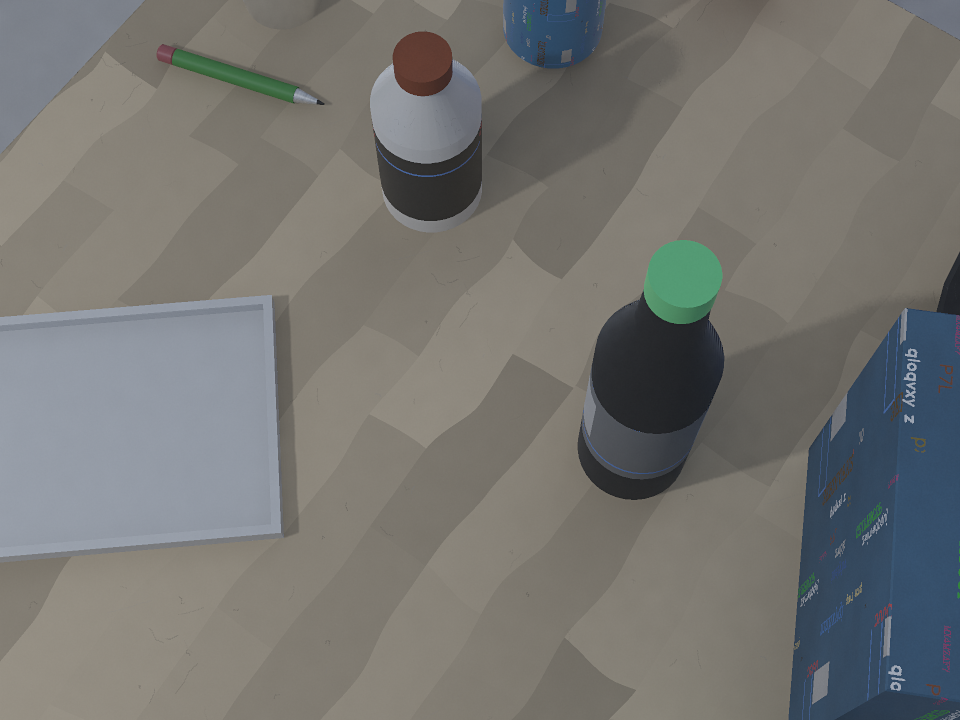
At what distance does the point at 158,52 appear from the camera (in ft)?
2.89

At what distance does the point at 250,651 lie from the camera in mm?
761

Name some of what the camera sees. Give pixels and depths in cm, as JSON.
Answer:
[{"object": "pen", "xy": [234, 75], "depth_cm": 87.6}]

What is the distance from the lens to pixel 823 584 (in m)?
0.70

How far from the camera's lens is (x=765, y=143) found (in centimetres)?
86.8

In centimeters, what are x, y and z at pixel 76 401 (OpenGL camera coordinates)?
(-22.5, -2.3, -80.8)

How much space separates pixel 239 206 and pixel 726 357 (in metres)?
0.30

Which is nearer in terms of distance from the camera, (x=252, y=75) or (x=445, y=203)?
(x=445, y=203)

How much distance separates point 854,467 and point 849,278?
0.20 meters

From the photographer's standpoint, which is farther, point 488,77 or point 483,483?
point 488,77

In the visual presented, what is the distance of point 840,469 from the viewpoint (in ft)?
2.31

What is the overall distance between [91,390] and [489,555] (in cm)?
24.1

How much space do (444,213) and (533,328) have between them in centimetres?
8.3

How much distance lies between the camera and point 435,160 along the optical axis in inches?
30.26

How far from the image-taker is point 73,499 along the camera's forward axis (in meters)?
0.79

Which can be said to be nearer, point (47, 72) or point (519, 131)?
point (519, 131)

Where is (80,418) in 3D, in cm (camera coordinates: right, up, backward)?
(-22.2, -3.2, -80.5)

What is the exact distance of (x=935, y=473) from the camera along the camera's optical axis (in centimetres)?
58.8
